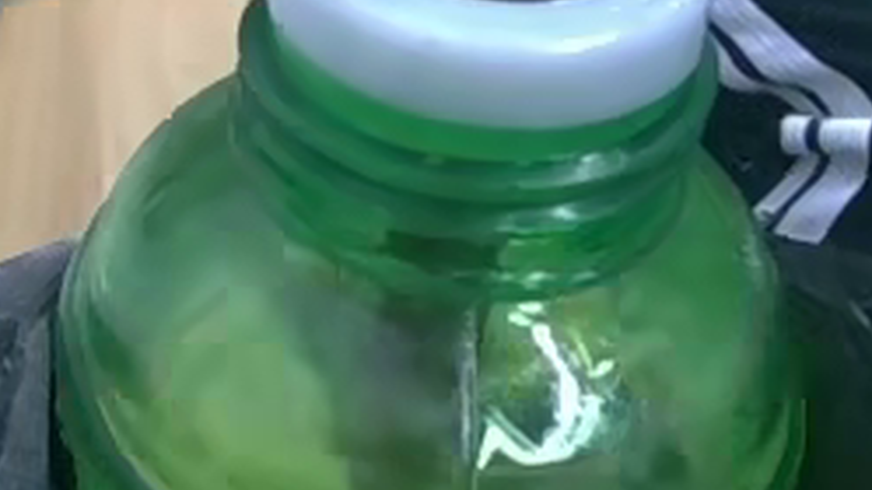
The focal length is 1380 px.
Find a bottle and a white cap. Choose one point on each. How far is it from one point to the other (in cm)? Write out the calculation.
Bottle: at (436, 421), depth ≈ 6.8 cm
White cap: at (590, 54), depth ≈ 6.1 cm
Difference across the image ≈ 1.9 cm
Depth difference = 6.8 − 6.1 = 0.7 cm
Distance = √(difference across the image² + depth difference²) = √(1.9² + 0.7²) = 2.0 cm
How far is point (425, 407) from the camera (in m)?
0.068
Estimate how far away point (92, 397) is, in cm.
7.4
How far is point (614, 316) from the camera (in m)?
0.070
